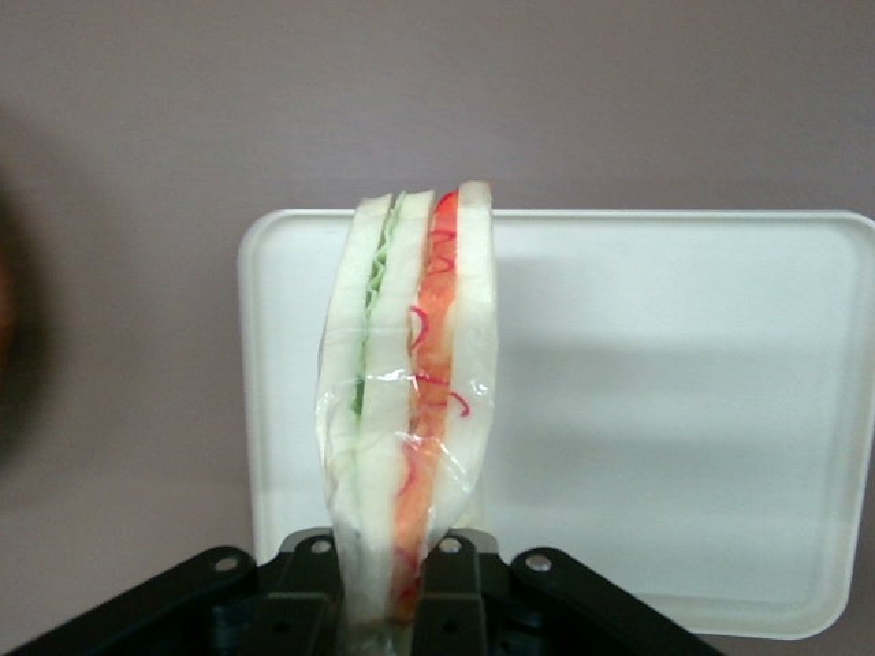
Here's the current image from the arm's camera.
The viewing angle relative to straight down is 10 deg.
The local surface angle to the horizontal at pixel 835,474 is 0 deg.
